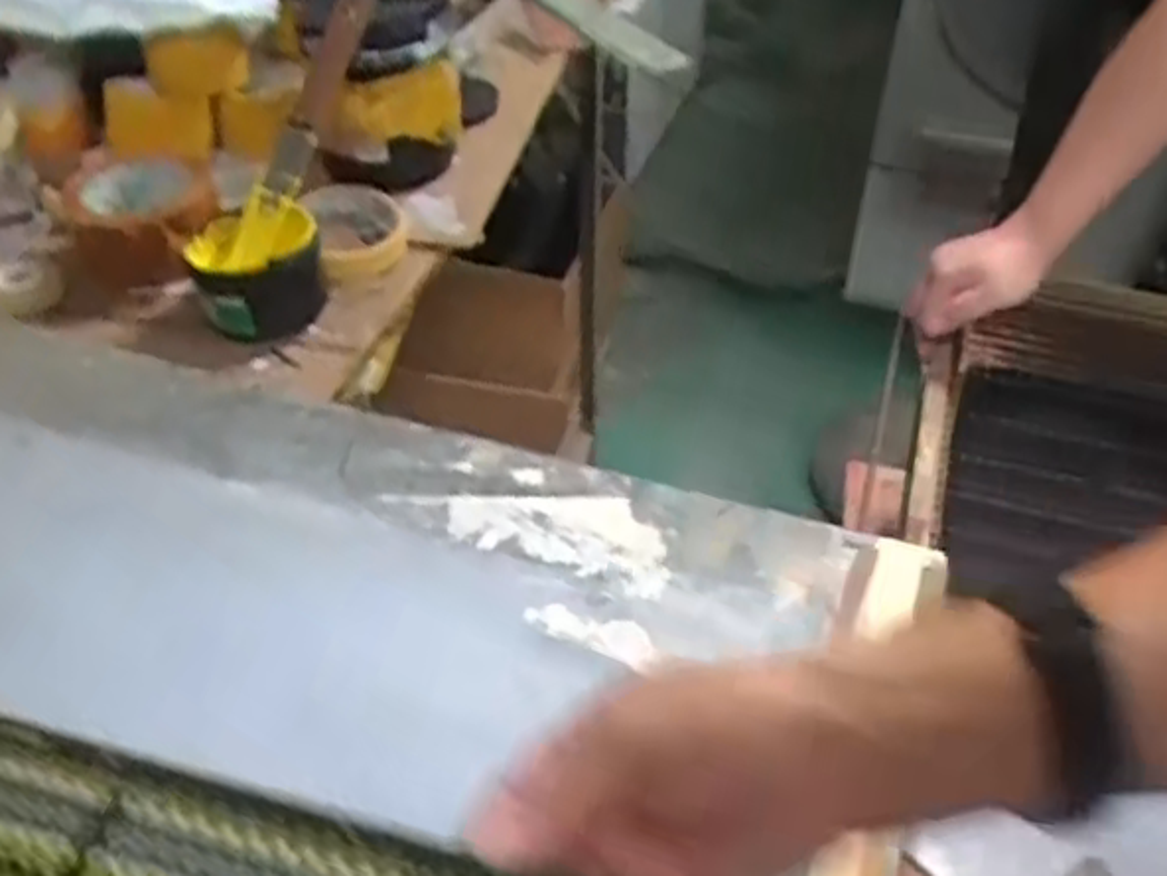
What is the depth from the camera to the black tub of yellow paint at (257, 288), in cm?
79.9
